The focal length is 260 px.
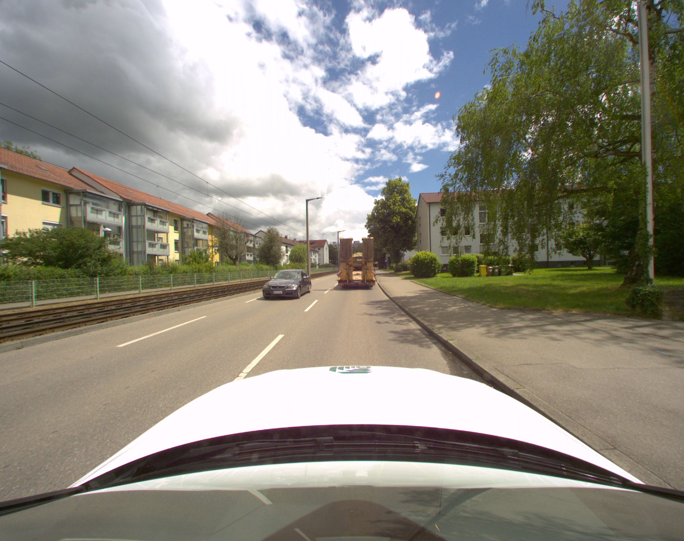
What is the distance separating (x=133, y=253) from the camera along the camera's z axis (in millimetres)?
26324

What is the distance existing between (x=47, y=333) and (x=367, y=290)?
1334cm

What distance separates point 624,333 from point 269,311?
887 cm

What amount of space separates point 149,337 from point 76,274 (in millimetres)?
14278

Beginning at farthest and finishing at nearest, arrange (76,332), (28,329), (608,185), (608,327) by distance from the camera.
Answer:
(608,185) > (28,329) > (76,332) > (608,327)

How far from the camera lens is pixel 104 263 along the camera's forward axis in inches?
632

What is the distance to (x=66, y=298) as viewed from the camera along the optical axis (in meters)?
12.1

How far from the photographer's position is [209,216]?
47.8 metres

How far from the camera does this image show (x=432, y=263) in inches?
983

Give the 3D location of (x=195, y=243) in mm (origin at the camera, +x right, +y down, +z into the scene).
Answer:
(-22217, -3725, 37587)

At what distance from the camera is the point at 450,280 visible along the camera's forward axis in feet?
54.1

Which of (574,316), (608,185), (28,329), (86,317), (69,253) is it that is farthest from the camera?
(69,253)

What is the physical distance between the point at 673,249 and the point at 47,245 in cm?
3413

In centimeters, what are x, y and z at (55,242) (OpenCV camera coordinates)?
(-1609, -144, 1415)

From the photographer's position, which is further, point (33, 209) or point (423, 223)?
point (423, 223)

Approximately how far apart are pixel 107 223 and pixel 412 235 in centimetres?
3867

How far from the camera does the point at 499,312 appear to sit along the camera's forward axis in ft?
23.9

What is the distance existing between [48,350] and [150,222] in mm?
27909

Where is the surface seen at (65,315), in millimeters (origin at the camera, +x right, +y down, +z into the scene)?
(-10258, 1659, 9323)

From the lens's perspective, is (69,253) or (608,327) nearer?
(608,327)

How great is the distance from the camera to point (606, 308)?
6806mm

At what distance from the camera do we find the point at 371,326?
256 inches
